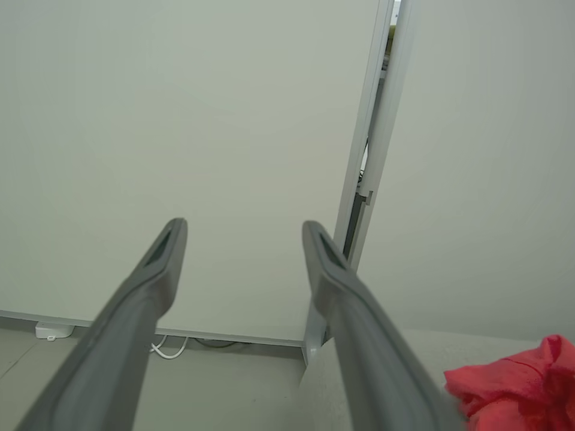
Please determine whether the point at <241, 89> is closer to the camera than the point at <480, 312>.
yes
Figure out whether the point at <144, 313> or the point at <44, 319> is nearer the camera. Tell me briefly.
The point at <144, 313> sits closer.
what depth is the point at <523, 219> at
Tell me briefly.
Its depth is about 29.2 inches.
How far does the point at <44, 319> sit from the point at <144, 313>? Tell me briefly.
The distance is about 36.1 inches.
